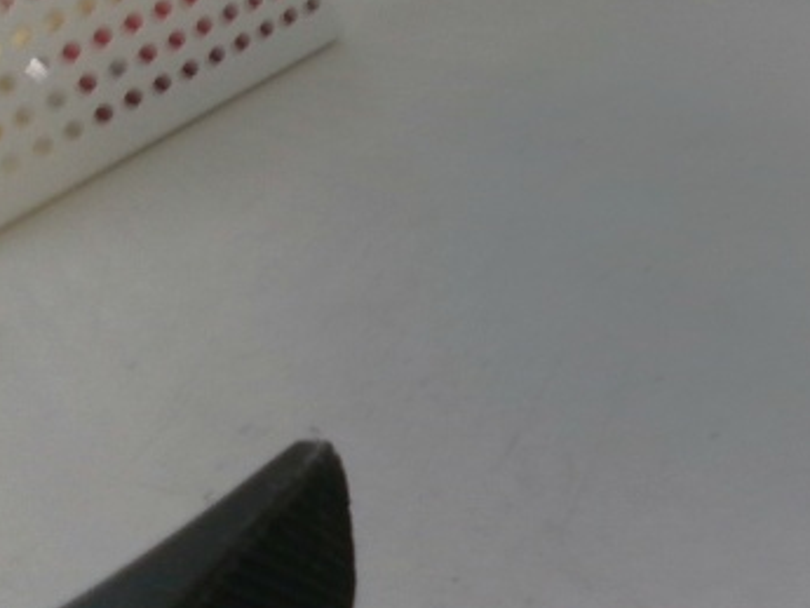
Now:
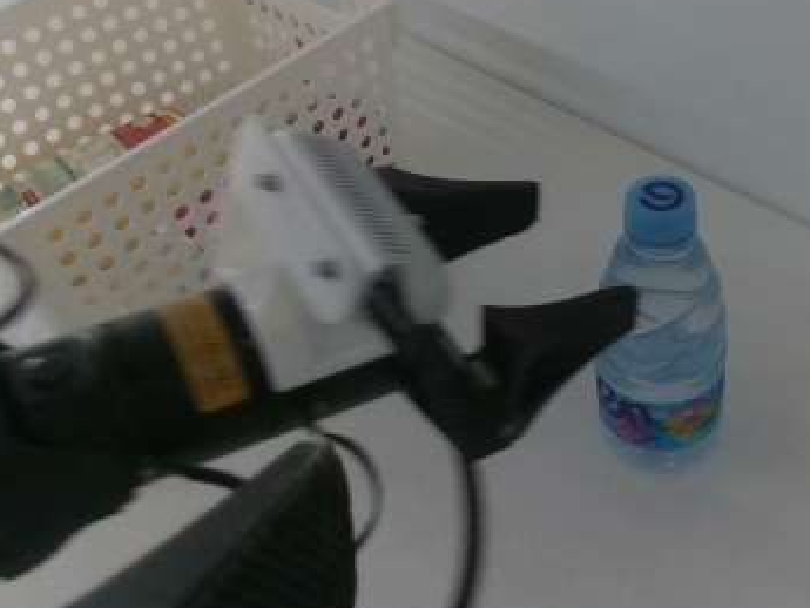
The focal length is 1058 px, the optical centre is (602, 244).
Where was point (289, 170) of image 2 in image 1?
moved
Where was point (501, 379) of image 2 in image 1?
moved
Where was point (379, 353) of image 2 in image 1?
moved
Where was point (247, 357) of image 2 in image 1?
moved
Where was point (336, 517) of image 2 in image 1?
on the gripper
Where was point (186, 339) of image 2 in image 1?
moved
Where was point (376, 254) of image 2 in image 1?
moved
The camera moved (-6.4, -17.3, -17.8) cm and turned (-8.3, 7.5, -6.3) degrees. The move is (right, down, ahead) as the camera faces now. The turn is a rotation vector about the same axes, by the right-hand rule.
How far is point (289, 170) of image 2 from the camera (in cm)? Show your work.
In image 1: it moved, so can't triangulate
Estimated depth ≈ 32.5 cm
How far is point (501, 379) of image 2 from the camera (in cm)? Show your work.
In image 1: it moved, so can't triangulate
Estimated depth ≈ 36.1 cm
